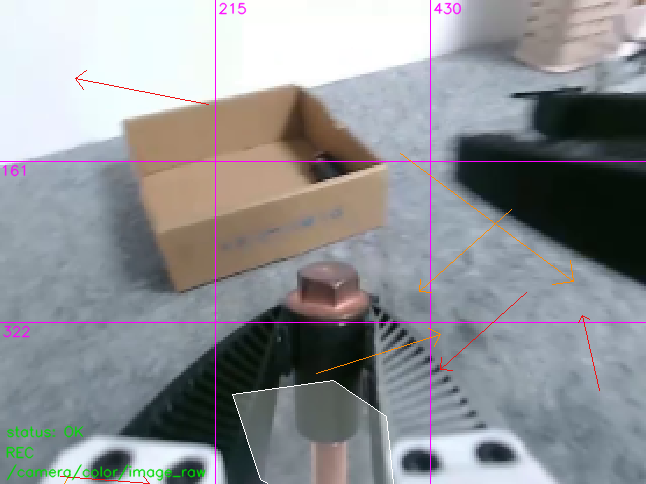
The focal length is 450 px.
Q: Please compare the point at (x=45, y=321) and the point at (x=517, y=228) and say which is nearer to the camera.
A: The point at (x=45, y=321)
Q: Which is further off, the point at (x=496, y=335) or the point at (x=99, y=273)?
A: The point at (x=99, y=273)
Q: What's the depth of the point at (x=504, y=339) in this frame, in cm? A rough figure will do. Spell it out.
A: Twenty-six centimetres
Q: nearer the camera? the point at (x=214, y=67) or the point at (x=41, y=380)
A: The point at (x=41, y=380)
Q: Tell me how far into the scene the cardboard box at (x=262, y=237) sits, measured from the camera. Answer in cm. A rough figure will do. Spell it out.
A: Twenty-eight centimetres
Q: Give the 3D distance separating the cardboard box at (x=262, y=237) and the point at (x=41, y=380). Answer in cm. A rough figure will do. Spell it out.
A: Fourteen centimetres
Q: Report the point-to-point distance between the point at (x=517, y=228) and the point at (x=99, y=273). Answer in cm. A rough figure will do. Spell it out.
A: Thirty centimetres
